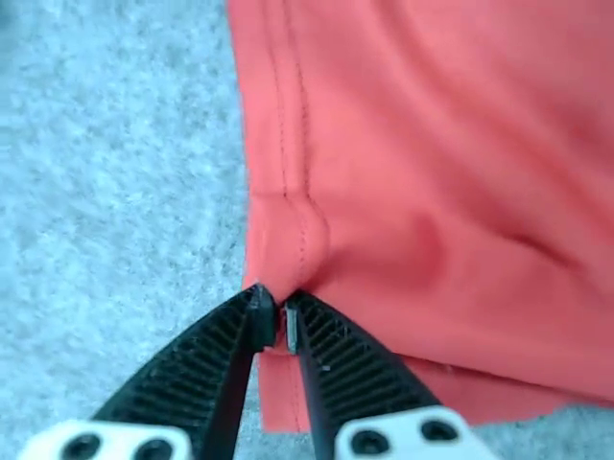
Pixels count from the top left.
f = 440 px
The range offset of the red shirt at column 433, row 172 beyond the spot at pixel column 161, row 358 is 35 mm.
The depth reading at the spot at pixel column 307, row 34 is 128 mm.
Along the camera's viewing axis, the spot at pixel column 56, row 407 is 145 mm out.
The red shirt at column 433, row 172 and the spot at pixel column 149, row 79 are 90 mm apart.
